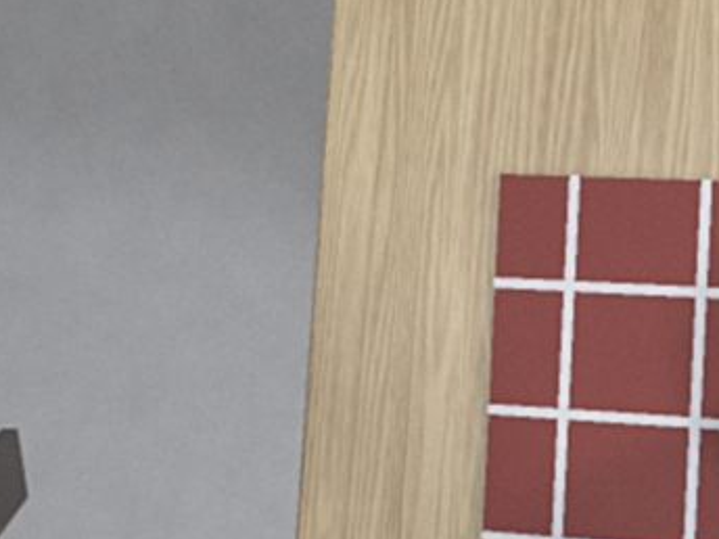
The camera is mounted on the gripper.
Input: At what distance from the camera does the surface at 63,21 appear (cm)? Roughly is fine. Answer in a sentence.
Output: The camera is 140 cm from the surface at 63,21.
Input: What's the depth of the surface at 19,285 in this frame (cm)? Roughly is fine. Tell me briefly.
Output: 140 cm, roughly.
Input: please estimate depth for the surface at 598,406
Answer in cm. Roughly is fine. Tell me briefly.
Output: Depth: 38 cm.
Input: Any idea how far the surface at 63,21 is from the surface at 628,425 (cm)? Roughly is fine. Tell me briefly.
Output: Estimated: 123 cm.
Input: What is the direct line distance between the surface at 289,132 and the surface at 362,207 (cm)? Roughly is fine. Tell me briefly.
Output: Approximately 94 cm.
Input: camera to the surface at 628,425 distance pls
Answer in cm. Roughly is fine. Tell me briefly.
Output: About 37 cm from the camera.
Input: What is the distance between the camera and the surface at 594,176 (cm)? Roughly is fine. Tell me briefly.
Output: Close to 38 cm.
